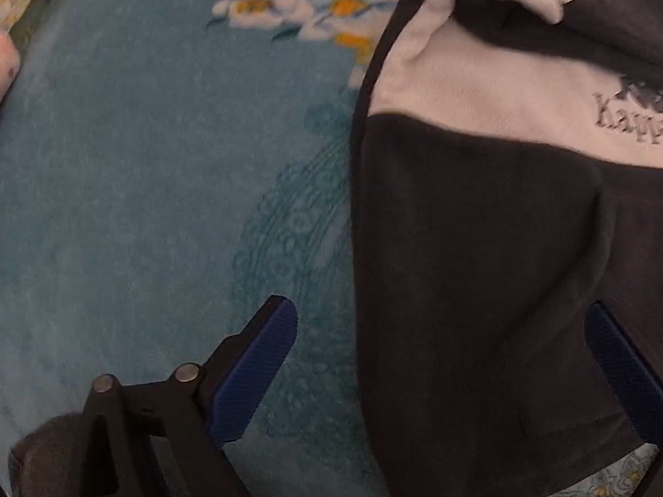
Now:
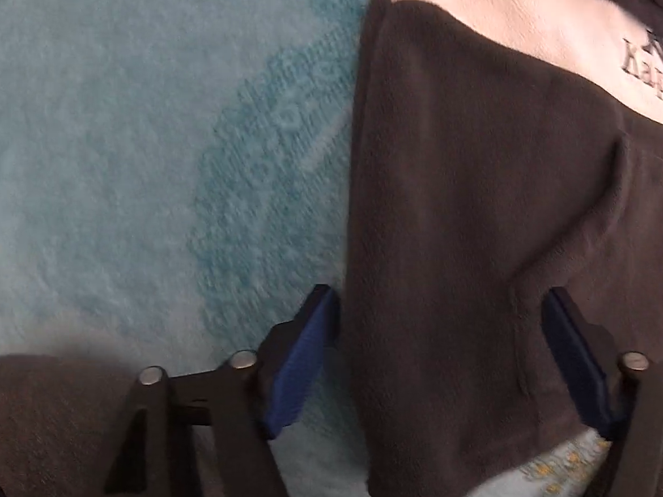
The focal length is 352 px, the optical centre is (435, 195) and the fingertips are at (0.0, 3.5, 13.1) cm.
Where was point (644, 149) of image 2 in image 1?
[626, 196]
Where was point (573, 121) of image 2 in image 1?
[547, 189]
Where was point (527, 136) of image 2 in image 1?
[504, 212]
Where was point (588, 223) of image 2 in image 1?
[575, 282]
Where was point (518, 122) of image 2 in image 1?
[497, 202]
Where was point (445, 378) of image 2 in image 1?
[450, 427]
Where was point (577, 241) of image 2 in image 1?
[564, 297]
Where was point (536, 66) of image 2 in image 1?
[505, 145]
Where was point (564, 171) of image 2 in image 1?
[543, 237]
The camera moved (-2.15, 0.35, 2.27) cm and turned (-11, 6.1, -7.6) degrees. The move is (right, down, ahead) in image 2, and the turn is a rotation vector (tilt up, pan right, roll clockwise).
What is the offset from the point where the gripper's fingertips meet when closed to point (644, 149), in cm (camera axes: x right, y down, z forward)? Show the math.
Same point in image 1: (626, 196)
Lens distortion: too large to triangulate
Estimated depth ≈ 16.9 cm
Right of the camera ≈ 11.5 cm
Down from the camera ≈ -2.6 cm
From the fingertips = (right, down, depth) - fingertips = (11.5, -2.6, 16.9) - (0.0, 3.5, 13.1) = (11.5, -6.1, 3.8) cm
Between the fingers? no
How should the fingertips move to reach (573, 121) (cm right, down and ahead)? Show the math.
Same point in image 1: (547, 189)
Lens distortion: too large to triangulate
Estimated depth ≈ 14.9 cm
Right of the camera ≈ 6.3 cm
Down from the camera ≈ -3.4 cm
From the fingertips = (right, down, depth) - fingertips = (6.3, -3.4, 14.9) - (0.0, 3.5, 13.1) = (6.3, -6.9, 1.8) cm
Between the fingers? no
